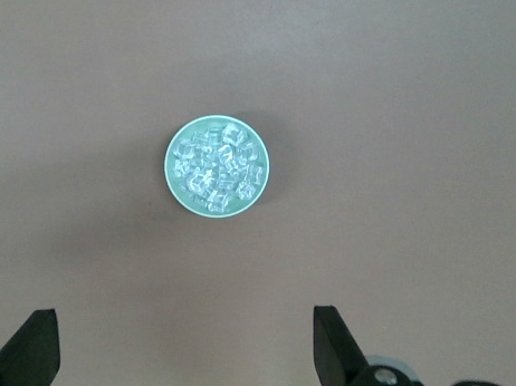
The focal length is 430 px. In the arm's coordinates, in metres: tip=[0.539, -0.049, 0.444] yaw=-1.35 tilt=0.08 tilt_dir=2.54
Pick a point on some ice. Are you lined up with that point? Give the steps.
Ice: pixel (215, 166)
Going straight down, the gripper lands at: (221, 151)
Gap right in the picture ~ -0.009 m
Gap up in the picture ~ -0.021 m
Picture right, in the arm's axes = (cos(yaw), sin(yaw)) = (cos(-1.35), sin(-1.35)) = (0.219, -0.976)
Picture up, in the arm's axes = (-sin(yaw), cos(yaw)) = (0.976, 0.219)
Move = gap right * picture right + gap up * picture up = -0.009 * (0.219, -0.976) + (-0.021) * (0.976, 0.219) = (-0.022, 0.004) m
Goal = tip + move = (0.539, -0.049) + (-0.022, 0.004) = (0.517, -0.045) m
Distance to move = sqrt((-0.022)**2 + 0.004**2) = 0.022 m
Lined up (within 0.02 m)? 0.022 >= 0.02, so no
